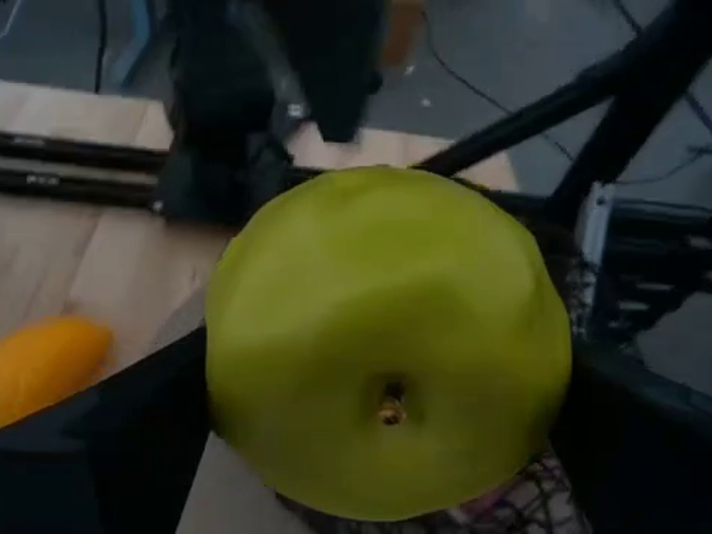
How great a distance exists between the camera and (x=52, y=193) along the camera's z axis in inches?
18.66

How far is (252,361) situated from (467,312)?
0.117ft

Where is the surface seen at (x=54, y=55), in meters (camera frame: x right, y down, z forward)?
(-1.319, -0.924, 2.040)

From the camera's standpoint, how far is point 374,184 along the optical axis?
0.295 feet

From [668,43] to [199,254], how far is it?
0.432 m

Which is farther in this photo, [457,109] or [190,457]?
[457,109]

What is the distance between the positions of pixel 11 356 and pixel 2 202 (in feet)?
0.736

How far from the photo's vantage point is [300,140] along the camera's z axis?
601 mm

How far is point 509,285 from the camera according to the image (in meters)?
0.079

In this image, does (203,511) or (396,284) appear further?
(203,511)

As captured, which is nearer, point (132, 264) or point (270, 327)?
point (270, 327)

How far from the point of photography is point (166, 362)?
83 mm

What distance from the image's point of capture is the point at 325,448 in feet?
0.277

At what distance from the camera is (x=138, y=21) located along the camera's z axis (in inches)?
79.48

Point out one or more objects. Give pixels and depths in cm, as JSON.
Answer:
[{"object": "apple", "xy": [389, 334], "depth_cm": 7.6}]

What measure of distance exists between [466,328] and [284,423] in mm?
35

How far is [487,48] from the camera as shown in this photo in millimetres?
2886

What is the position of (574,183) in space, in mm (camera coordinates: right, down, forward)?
(216, -83, 481)
